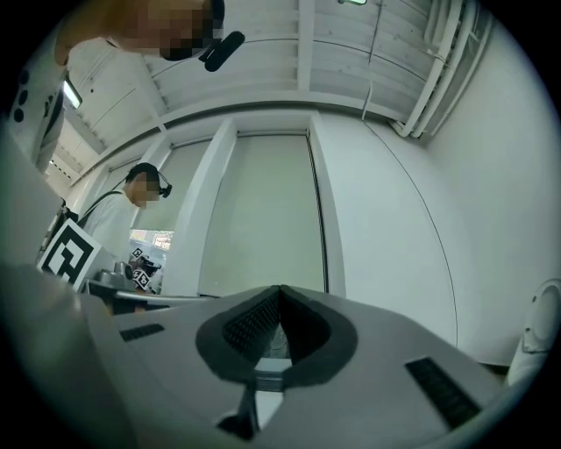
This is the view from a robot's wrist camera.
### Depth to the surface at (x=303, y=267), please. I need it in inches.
27.1in

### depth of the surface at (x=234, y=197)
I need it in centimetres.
87.7cm

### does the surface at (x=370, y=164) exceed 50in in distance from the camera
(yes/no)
no

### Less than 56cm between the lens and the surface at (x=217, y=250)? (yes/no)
no

